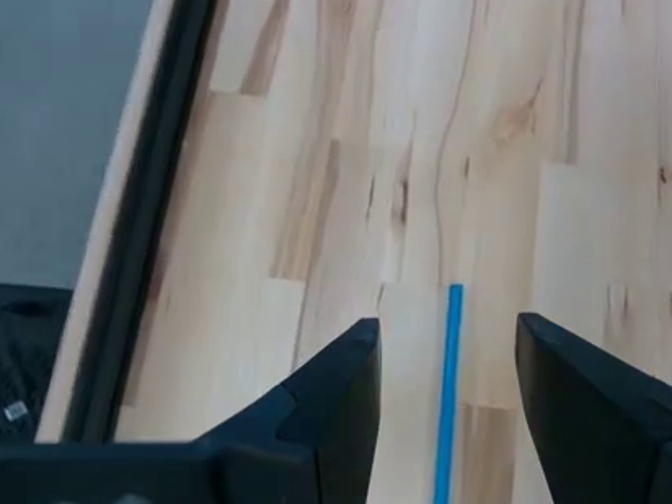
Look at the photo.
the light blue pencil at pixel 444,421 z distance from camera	0.287m.
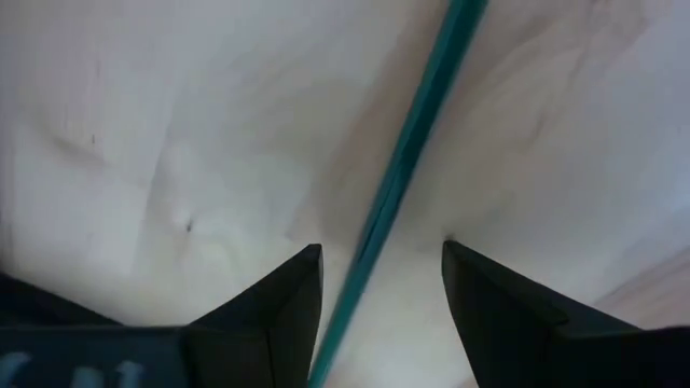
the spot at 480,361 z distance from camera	0.082m.
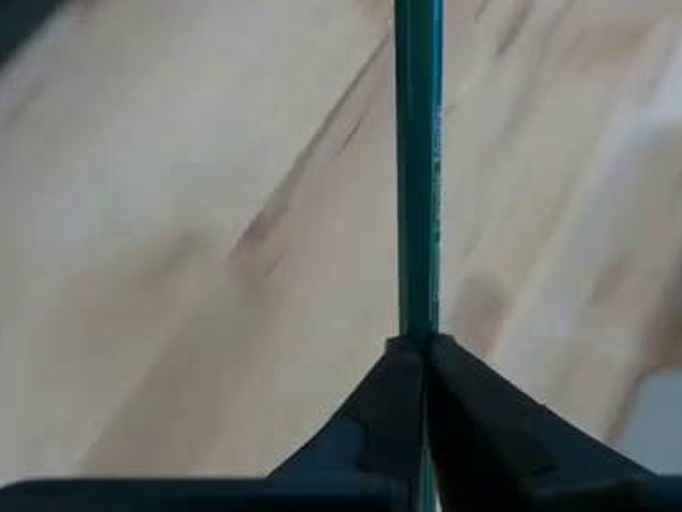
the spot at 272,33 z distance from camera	0.232m.
